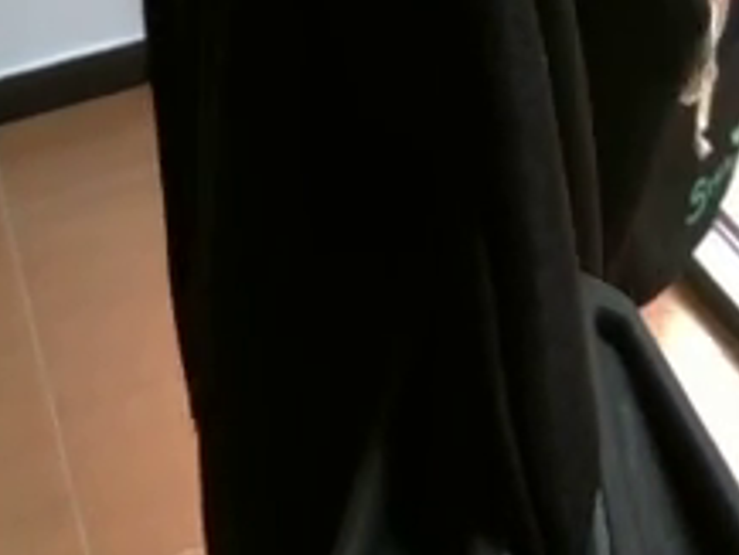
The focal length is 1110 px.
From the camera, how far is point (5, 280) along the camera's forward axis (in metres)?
1.74

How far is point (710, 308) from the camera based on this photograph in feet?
5.12

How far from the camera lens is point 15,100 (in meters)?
2.07

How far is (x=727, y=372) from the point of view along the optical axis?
1486 mm

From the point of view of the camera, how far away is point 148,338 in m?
1.63

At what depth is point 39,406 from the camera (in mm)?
1537

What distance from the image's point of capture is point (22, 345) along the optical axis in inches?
64.24
